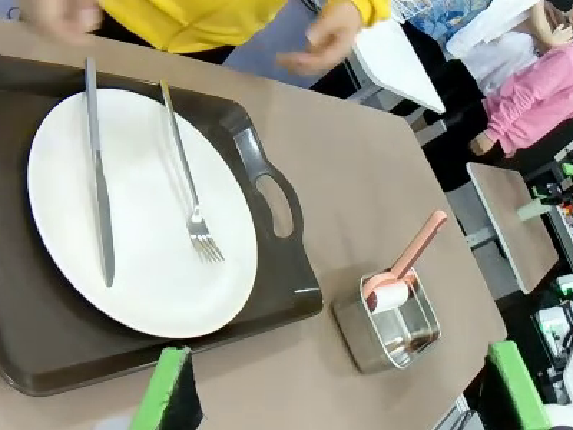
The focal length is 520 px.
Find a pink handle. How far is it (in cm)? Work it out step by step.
Position in the image: (437, 220)
Edges: (394, 276), (443, 211)
Apparent size = √((443 − 394)² + (276 − 211)²) = 81 px
Real size ≈ 10.8 cm
Distance = focal length × real size / apparent size = 520 × 10.8 / 81 = 69.3 cm
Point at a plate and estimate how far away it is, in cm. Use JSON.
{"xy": [166, 293], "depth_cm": 44.3}
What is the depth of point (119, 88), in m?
0.498
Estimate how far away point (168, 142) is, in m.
0.524
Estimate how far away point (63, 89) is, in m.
0.445
